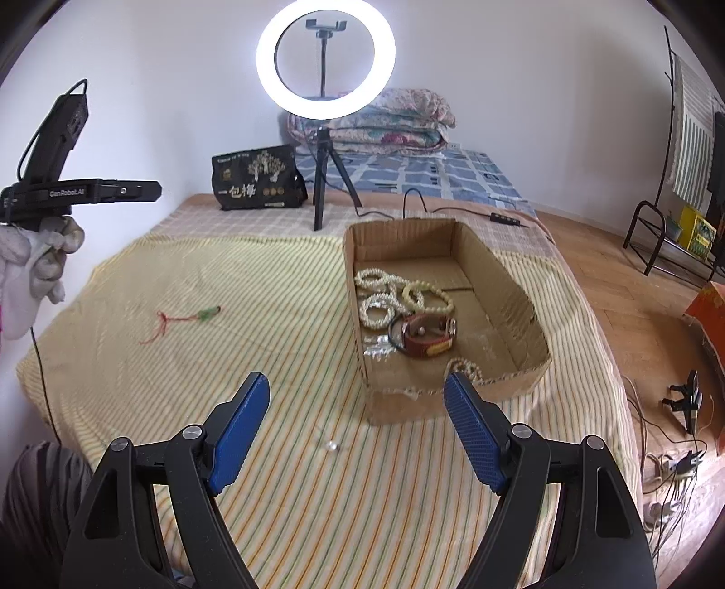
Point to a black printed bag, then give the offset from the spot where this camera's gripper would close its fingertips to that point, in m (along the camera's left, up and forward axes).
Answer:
(256, 184), offset (0.232, 0.308, 0.447)

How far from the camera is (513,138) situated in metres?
1.25

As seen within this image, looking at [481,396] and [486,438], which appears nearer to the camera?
[486,438]

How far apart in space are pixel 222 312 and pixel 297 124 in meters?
1.09

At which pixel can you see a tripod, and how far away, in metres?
[324,181], 0.495 metres

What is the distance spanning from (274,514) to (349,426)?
0.10m

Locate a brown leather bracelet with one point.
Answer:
[425, 338]

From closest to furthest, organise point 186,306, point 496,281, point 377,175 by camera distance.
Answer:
point 496,281 < point 186,306 < point 377,175

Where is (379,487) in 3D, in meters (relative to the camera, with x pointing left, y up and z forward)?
(-0.017, -0.143, 0.179)

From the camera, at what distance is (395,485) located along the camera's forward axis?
18.0 cm

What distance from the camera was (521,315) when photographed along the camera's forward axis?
25.0cm

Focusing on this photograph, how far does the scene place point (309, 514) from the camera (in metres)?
0.16

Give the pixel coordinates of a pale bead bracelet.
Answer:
(428, 294)

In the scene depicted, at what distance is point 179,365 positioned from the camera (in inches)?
10.68

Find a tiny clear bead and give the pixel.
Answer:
(333, 445)

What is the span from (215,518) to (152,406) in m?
0.28

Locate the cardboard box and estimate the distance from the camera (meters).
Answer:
(498, 302), 0.289 meters

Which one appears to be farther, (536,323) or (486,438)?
(536,323)

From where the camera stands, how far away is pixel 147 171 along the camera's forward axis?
0.52 m

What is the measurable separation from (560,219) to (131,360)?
6.722 ft

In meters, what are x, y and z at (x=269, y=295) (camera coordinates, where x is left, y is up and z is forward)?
(0.115, 0.008, 0.358)

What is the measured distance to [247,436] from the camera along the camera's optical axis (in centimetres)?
8.1

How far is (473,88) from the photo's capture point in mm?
1137
